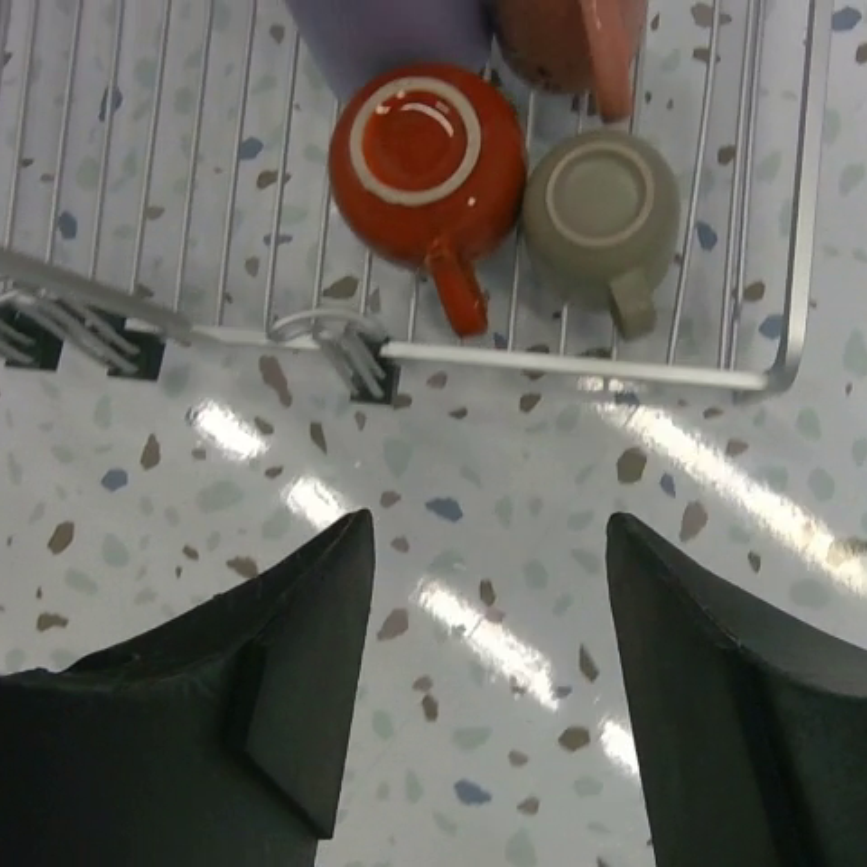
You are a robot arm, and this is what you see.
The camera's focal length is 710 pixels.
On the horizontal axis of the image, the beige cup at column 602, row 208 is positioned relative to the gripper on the right.
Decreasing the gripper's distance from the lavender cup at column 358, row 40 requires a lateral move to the left.
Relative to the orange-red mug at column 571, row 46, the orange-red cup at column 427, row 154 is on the left in the image.
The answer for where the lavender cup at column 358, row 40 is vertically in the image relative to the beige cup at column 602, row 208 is up.
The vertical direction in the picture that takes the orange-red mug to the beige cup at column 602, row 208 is down.
